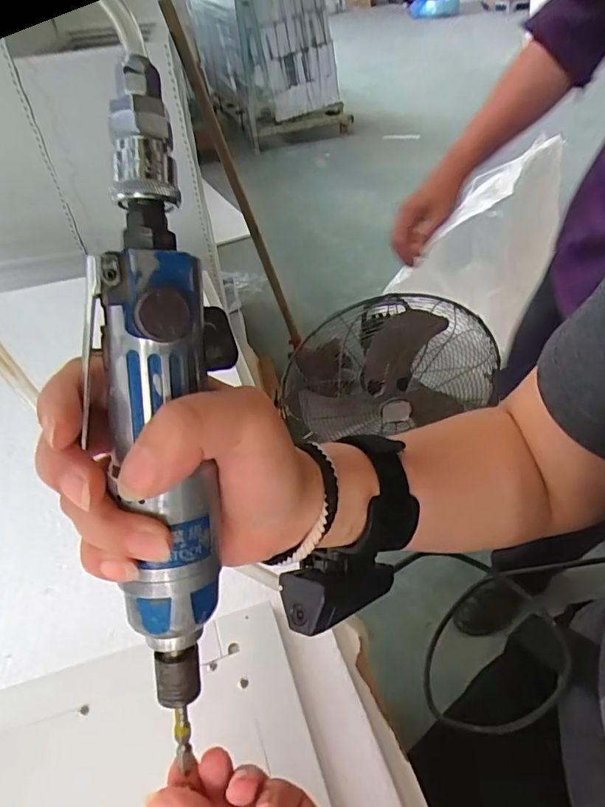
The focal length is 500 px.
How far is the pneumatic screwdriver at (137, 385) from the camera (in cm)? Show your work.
Edge pixels: (128, 56), (186, 768)
Real span parallel to the image plane ≈ 26.8 cm
Span in the image = √((186 - 128)² + (768 - 56)²) = 714 px
Distance from the camera = focal length · real span / span in the image = 500 · 26.8 / 714 = 18.8 cm
